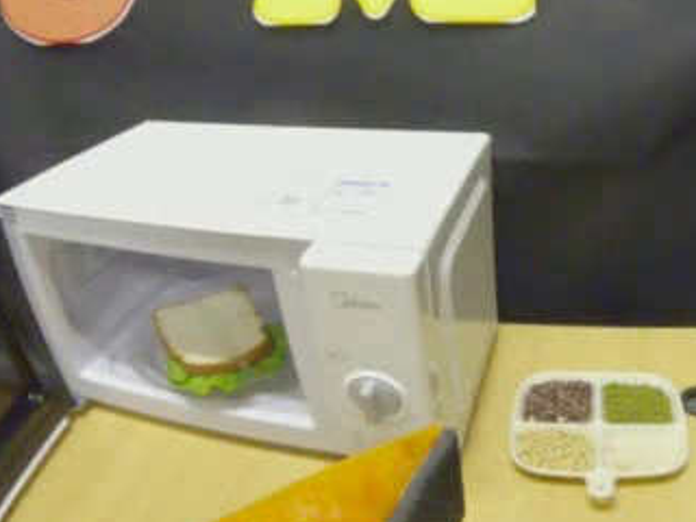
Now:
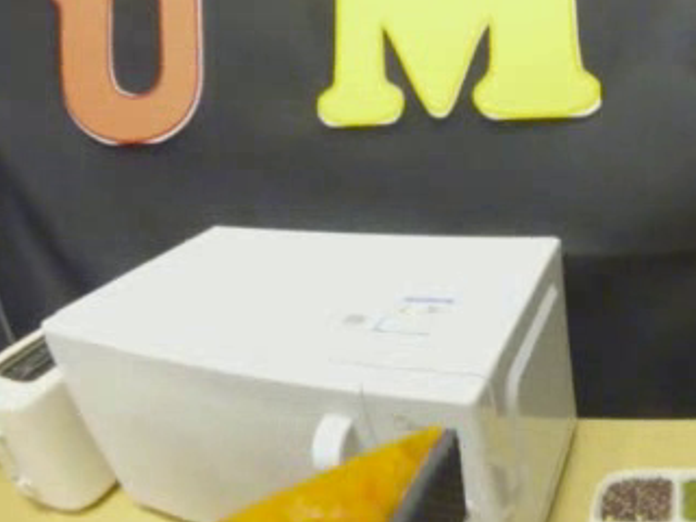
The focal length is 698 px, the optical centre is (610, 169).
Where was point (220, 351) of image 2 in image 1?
[156, 228]
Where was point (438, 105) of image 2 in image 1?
[374, 7]
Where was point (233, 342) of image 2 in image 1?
[169, 220]
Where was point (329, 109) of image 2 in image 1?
[265, 9]
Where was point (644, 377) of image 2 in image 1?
[565, 280]
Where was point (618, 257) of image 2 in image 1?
[543, 163]
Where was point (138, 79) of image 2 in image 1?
out of view
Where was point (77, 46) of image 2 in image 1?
out of view
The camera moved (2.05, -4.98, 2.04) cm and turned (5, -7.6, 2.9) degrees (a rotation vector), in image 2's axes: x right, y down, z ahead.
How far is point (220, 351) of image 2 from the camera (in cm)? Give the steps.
In image 1: (156, 228)
Lens distortion: too large to triangulate
Depth ≈ 44.2 cm
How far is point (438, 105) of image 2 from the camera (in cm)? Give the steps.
In image 1: (374, 7)
Lens distortion: too large to triangulate
Depth ≈ 85.5 cm
